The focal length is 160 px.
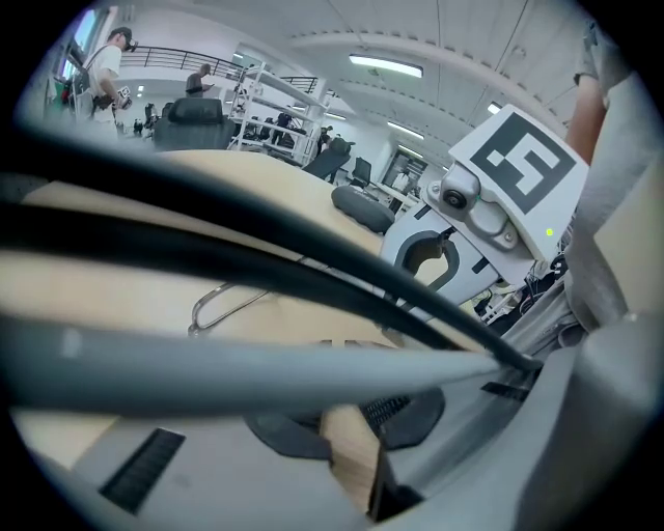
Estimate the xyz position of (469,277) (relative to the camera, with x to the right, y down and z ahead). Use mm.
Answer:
(97, 9, 93)

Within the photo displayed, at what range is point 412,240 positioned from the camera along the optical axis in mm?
120

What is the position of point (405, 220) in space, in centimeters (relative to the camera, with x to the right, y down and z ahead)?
(6.1, -3.8, 12.5)

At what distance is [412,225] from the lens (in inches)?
4.75

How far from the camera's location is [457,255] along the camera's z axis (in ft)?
0.325

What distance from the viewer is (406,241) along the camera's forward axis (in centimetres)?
12.3

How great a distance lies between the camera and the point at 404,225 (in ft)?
0.412

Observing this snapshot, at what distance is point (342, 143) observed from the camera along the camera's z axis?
1303mm

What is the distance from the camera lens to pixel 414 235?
119 mm

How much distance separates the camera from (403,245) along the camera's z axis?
0.124 m

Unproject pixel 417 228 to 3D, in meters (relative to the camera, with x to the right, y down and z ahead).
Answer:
(0.068, -0.029, 0.118)

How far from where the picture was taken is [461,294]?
9.5 cm
